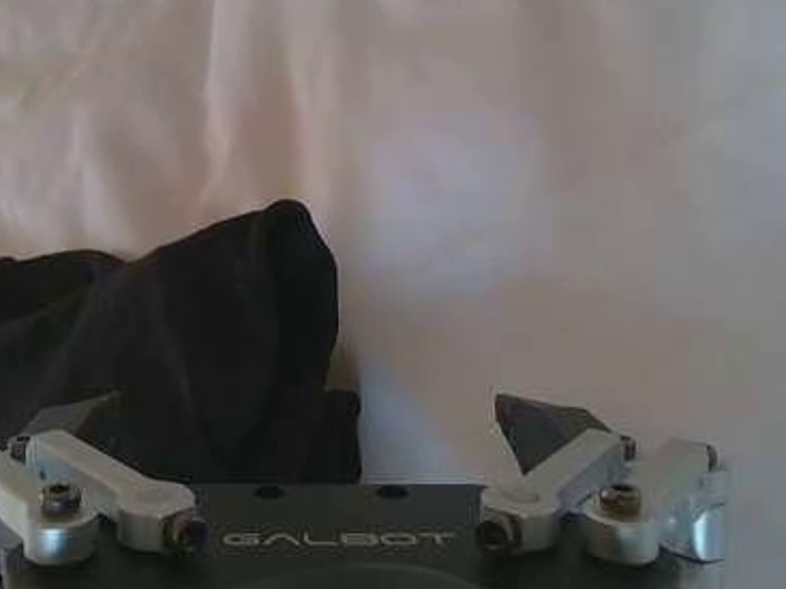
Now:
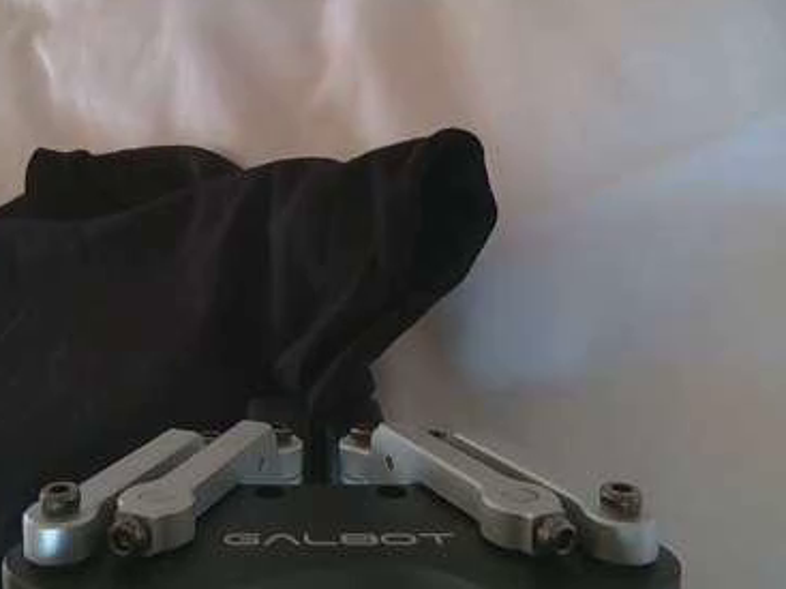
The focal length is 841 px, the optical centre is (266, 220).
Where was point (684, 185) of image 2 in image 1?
[476, 270]
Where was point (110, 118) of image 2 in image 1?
[30, 226]
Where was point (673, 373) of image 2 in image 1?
[469, 432]
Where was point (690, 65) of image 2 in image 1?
[480, 166]
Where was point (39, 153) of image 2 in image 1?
out of view
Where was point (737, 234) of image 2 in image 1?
[514, 311]
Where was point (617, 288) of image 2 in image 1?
[429, 361]
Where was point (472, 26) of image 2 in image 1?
[319, 135]
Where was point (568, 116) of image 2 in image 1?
[392, 213]
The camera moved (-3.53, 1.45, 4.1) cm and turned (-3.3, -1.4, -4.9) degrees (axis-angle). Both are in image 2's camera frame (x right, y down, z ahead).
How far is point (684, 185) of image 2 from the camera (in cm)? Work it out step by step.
Match in image 1: (476, 270)
Lens distortion: small
With the camera's turn undone = (476, 270) rotated by (3.3, 1.4, 4.9) degrees = (494, 240)
Disparity in x = 494 − 684 = -190 px
Pixels from centre = 494 − 266 = 228 px
Depth = (focal length × move right − pixels from centre × move ahead) ÷ disparity = (841 × (-3.53) − 228 × 4.1) ÷ (-190) = (-2968.73 − 934.8) ÷ (-190) = -3903.53 ÷ (-190) = 20.5 cm
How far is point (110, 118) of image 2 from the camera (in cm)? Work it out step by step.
Match in image 1: (30, 226)
Lens distortion: small
With the camera's turn undone = (30, 226) rotated by (3.3, 1.4, 4.9) degrees = (54, 158)
Disparity in x = 54 − 110 = -56 px
Pixels from centre = 54 − 266 = -212 px
Depth = (focal length × move right − pixels from centre × move ahead) ÷ disparity = (841 × (-3.53) − (-212) × 4.1) ÷ (-56) = (-2968.73 − (-869.2)) ÷ (-56) = -2099.53 ÷ (-56) = 37.5 cm
